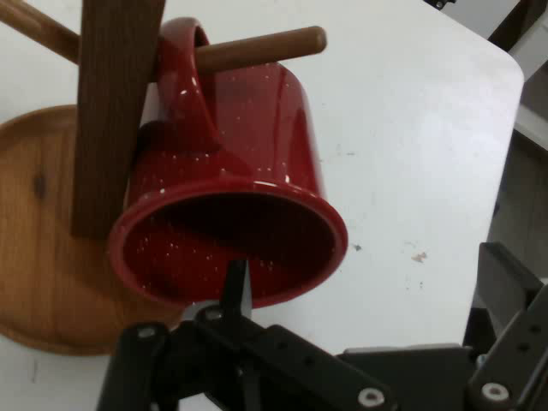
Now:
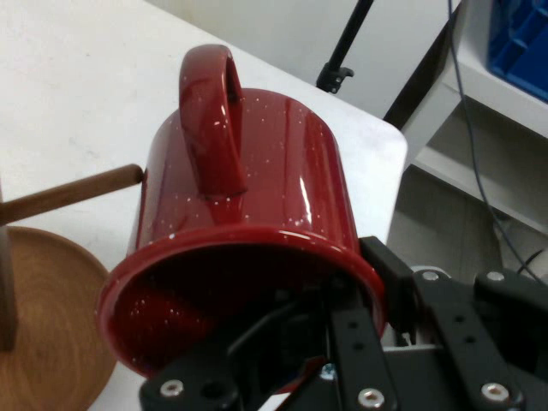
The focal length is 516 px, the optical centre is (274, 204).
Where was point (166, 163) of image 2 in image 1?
moved
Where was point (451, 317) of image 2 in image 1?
on the gripper
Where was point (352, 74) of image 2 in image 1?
[454, 1]
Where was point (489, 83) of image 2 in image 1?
out of view
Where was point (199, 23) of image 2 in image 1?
out of view
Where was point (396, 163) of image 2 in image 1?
[512, 95]
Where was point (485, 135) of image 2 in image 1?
out of view
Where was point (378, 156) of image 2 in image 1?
[493, 84]
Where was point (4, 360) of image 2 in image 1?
[102, 246]
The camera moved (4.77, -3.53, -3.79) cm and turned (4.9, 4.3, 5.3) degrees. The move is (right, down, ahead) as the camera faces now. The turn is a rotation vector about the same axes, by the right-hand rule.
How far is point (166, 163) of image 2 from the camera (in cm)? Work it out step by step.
In image 1: it moved, so can't triangulate
Depth by eye ≈ 17.0 cm
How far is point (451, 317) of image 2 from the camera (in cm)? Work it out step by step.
In image 1: it moves with the camera, so can't triangulate
Depth by eye ≈ 12.2 cm
